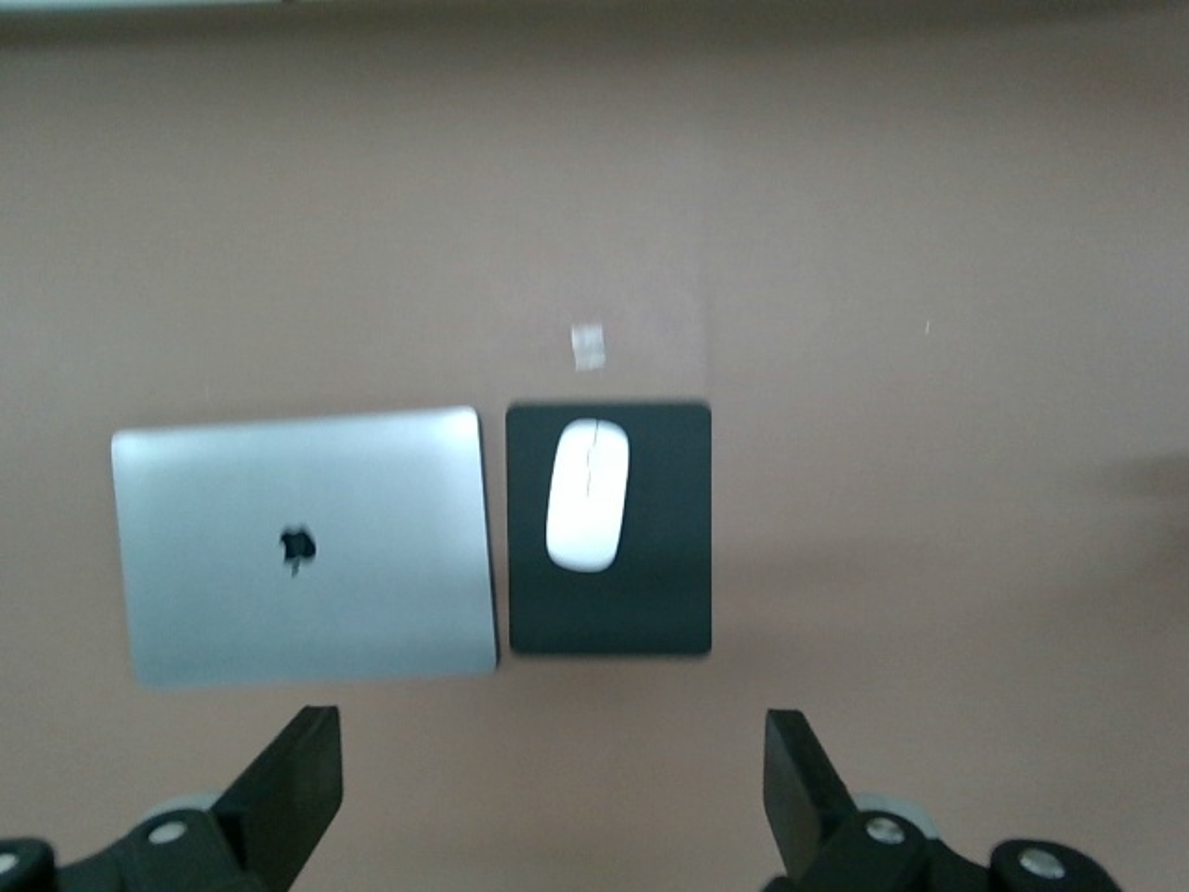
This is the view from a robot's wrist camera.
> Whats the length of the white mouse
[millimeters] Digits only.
122
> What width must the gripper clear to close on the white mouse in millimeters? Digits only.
59
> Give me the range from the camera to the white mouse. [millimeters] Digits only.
574
